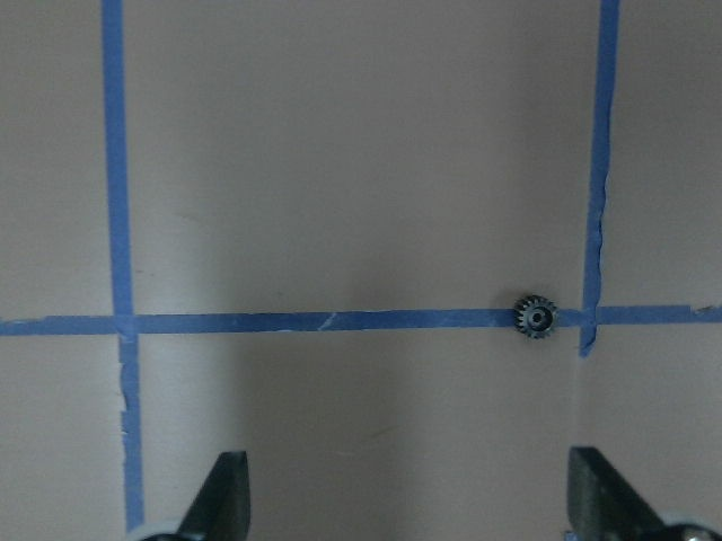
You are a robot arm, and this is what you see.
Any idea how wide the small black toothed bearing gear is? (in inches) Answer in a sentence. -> The small black toothed bearing gear is approximately 0.9 inches in width.
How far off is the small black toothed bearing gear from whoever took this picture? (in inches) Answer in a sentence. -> Looking through the camera, the small black toothed bearing gear is about 10.8 inches away.
